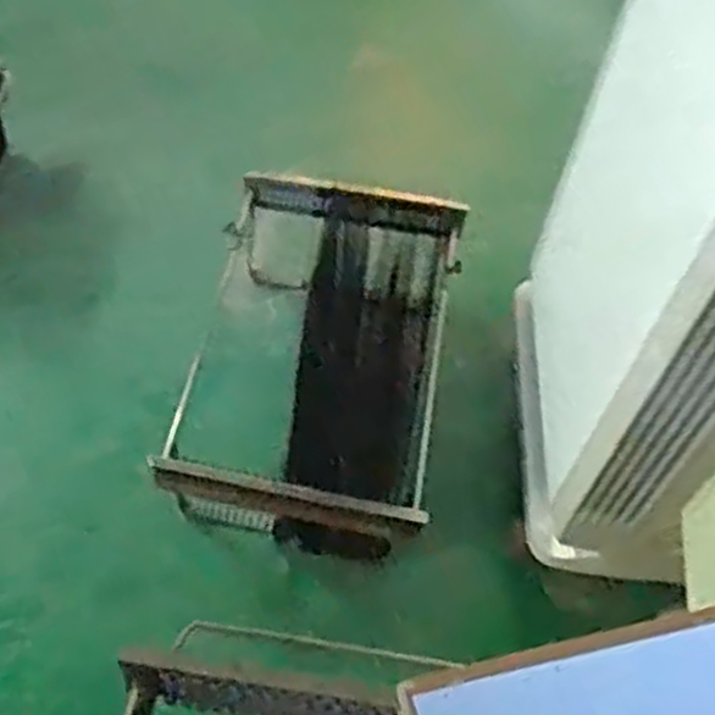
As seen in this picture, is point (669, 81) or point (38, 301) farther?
point (38, 301)

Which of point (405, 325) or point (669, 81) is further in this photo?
point (405, 325)

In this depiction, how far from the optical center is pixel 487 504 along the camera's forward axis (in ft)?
6.157

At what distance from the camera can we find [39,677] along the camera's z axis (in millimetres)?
1541

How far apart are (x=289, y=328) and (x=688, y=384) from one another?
934 millimetres

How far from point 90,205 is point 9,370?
1.588 ft

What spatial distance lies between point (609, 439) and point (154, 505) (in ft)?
2.660

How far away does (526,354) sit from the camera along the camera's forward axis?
6.393 feet

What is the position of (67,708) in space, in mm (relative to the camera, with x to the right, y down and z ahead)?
(-487, 589, 1530)

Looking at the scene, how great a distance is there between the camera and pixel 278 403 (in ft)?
5.838

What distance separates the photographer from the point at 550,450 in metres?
1.863

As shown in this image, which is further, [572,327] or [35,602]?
[572,327]

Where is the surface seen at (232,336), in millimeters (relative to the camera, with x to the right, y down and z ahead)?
(-264, -45, 1941)

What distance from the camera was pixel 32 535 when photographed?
5.370ft

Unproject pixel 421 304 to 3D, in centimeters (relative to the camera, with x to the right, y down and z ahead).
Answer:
(12.1, -10.3, 183.6)

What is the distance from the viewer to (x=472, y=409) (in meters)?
2.025

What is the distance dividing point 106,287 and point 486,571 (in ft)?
3.279

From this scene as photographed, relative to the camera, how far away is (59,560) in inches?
63.54

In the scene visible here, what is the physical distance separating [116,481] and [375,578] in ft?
1.654

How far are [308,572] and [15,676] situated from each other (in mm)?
529

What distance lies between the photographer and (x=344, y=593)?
1.634 meters
